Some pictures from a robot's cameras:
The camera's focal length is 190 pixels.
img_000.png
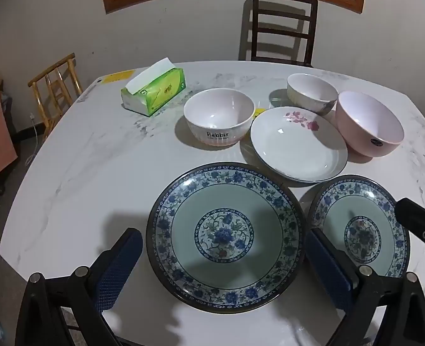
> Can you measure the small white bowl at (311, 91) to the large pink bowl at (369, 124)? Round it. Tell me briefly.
About 15 cm apart.
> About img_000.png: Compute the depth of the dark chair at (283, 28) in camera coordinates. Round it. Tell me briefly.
Around 83 cm.
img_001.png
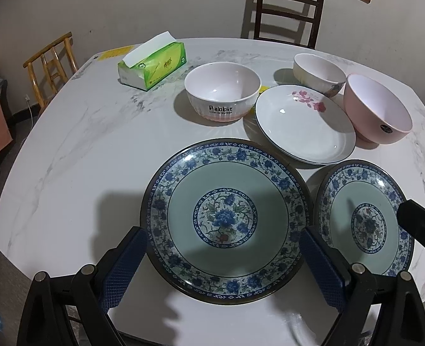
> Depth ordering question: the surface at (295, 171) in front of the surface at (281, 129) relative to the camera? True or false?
True
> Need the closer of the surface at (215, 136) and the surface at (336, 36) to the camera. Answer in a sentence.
The closer one is the surface at (215, 136).
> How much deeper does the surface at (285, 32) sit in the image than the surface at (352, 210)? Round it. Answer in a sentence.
I'd say 65 cm.
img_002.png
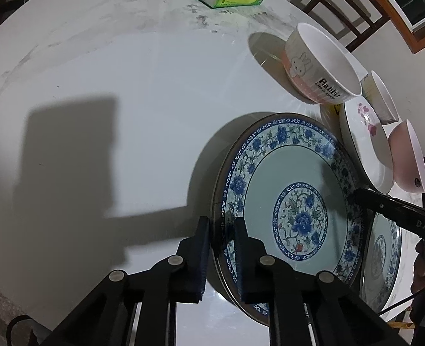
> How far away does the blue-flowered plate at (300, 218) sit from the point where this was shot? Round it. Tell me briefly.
16 cm.
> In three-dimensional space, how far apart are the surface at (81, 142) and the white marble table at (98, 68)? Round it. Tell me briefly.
Close to 7 cm.
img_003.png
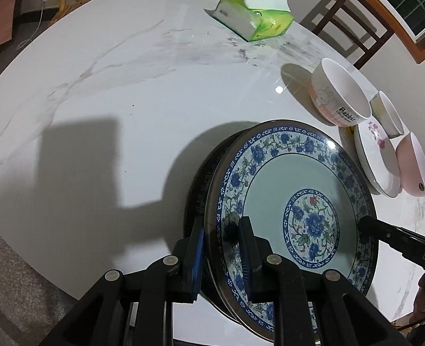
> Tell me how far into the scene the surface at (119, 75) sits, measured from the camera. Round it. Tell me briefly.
18 cm.
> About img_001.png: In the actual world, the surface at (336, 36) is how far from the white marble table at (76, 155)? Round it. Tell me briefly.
Roughly 137 cm in a straight line.
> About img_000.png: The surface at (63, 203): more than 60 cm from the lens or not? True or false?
False
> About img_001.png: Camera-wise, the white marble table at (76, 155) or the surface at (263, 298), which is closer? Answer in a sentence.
The nearer one is the surface at (263, 298).
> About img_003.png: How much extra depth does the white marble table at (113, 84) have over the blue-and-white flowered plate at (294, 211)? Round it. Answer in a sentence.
It's 3 cm deeper.
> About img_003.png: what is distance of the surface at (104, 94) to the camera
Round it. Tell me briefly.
Maybe 17 cm.
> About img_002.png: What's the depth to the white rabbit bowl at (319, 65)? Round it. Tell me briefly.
Roughly 15 cm.
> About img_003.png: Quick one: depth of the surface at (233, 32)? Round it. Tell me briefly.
27 cm or so.
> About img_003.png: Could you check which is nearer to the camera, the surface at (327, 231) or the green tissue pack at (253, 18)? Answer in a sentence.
The closer one is the surface at (327, 231).
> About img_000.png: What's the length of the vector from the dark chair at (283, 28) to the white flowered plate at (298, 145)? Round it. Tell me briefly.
Looks like 97 cm.
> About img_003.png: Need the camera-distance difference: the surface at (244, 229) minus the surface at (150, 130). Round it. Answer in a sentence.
Depth difference is -7 cm.
